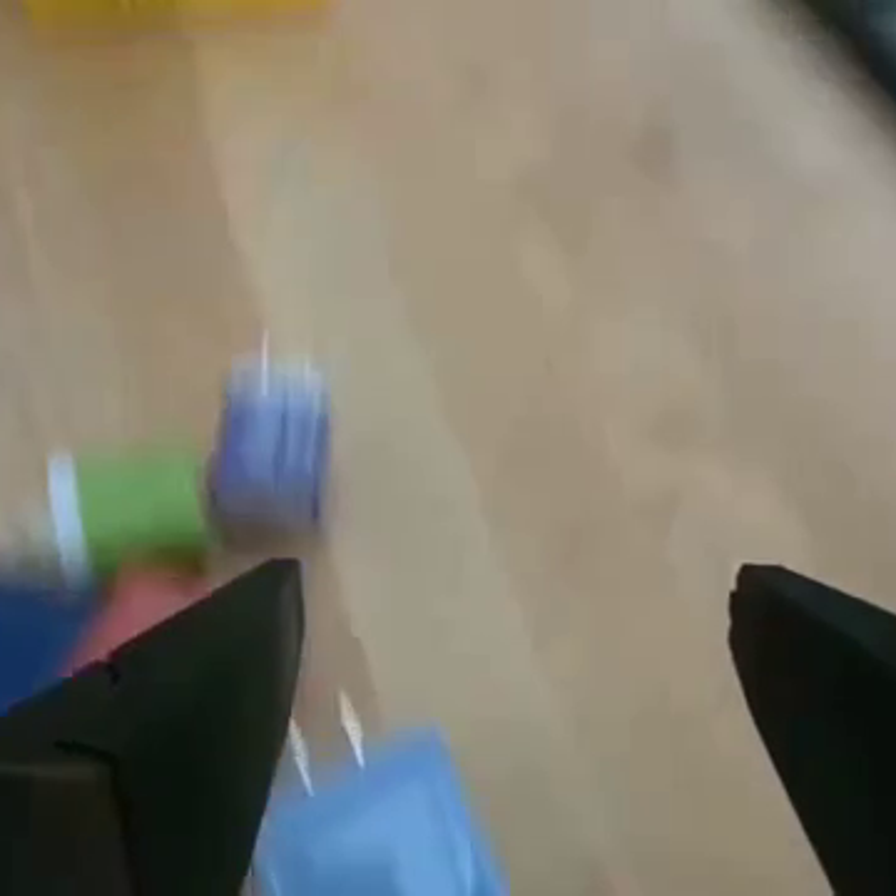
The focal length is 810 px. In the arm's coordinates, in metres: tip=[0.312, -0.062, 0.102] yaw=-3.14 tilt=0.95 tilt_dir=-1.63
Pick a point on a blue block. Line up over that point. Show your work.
Blue block: pixel (377, 837)
Going straight down, the gripper lands at: (442, 765)
Offset right in the picture ≈ -0.016 m
Offset up in the picture ≈ -0.020 m
Picture right, in the arm's axes = (cos(yaw), sin(yaw)) = (cos(-3.14), sin(-3.14)) = (-1.000, -0.002)
Picture up, in the arm's axes = (-sin(yaw), cos(yaw)) = (0.002, -1.000)
Move = offset right × picture right + offset up × picture up = -0.016 × (-1.000, -0.002) + (-0.020) × (0.002, -1.000) = (0.016, 0.020) m
Goal = tip + move = (0.312, -0.062) + (0.016, 0.020) = (0.328, -0.042) m
Distance to move = √(0.016² + 0.020²) = 0.026 m
Already lined up (within 0.02 m)? 0.026 ≥ 0.02, so no
